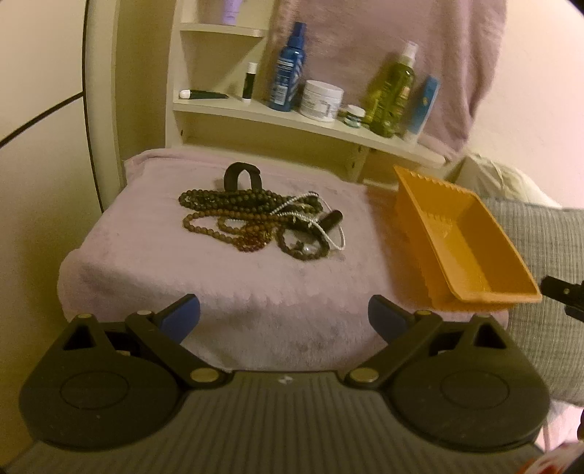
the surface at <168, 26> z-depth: 36 cm
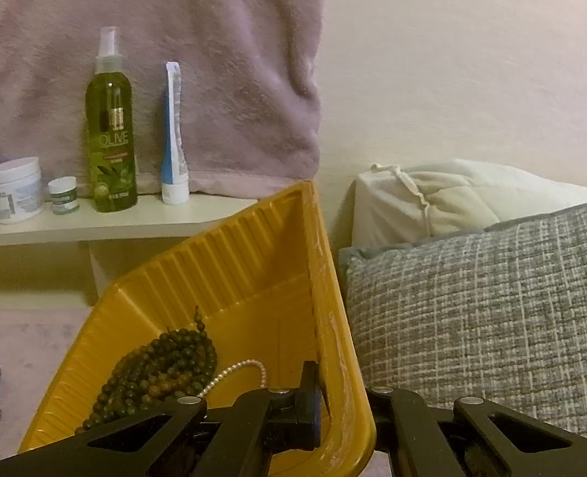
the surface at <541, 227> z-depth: 27 cm
